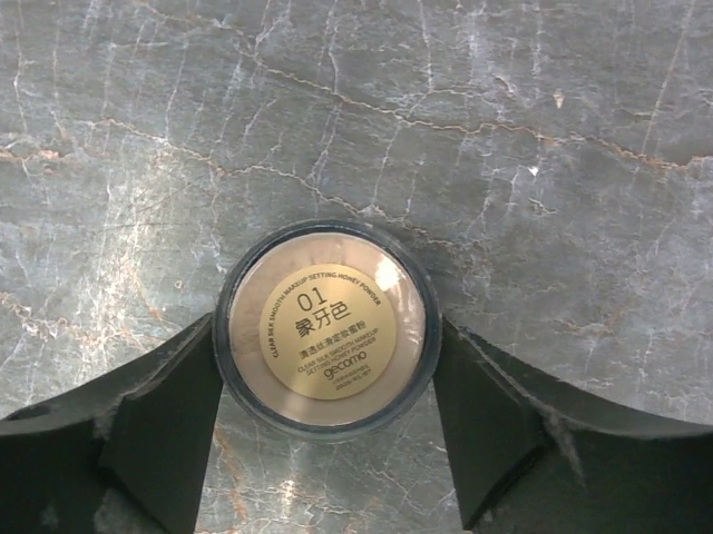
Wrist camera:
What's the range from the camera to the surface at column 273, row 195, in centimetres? 15 cm.
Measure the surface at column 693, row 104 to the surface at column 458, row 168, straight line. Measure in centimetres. 8 cm.
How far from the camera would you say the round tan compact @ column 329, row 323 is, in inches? 5 in.
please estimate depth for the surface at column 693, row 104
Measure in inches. 6 in.
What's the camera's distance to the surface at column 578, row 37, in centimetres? 16 cm.
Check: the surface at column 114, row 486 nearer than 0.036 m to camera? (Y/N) N.
